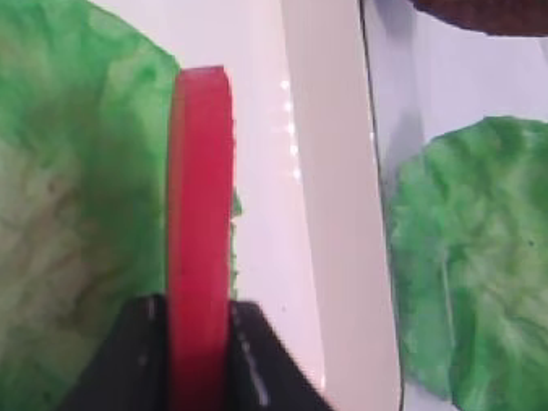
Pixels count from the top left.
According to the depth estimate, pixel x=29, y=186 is 14.7 cm from the camera.
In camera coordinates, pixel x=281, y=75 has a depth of 25.4 cm.
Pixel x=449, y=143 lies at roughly 29.9 cm from the camera.
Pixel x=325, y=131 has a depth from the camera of 25.9 cm.
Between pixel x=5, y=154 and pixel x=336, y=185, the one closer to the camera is pixel x=5, y=154.
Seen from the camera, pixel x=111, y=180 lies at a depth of 15.9 cm.
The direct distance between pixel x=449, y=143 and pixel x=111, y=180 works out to 17.1 cm.
